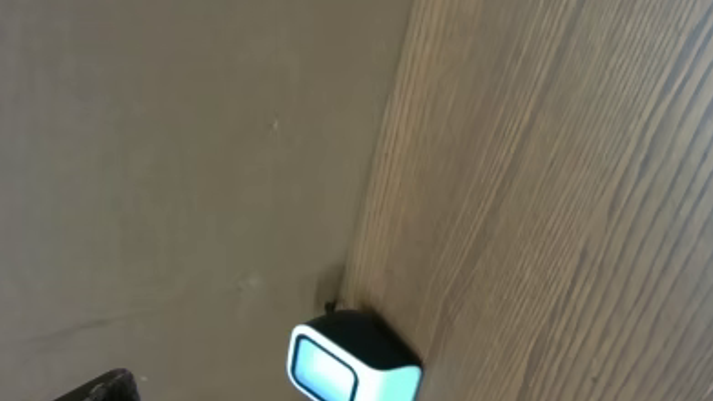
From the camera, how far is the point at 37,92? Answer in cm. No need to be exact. 43
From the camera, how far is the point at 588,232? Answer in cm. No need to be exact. 41
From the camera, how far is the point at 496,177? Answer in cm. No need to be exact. 48
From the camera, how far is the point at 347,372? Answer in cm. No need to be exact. 60
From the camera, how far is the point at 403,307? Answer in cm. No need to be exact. 62
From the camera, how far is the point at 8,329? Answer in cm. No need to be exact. 53
